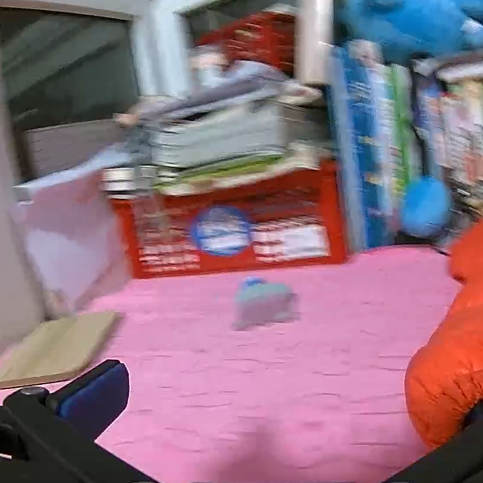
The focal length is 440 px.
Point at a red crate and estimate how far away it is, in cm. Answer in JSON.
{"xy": [239, 226], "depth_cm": 61.6}
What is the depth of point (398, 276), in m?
0.486
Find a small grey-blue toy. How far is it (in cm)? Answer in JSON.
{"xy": [262, 302], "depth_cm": 44.9}
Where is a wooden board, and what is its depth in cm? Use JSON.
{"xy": [63, 349], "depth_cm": 43.6}
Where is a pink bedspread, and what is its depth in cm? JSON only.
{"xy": [251, 385], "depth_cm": 32.7}
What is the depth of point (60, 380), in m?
0.378
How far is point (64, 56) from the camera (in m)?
0.618
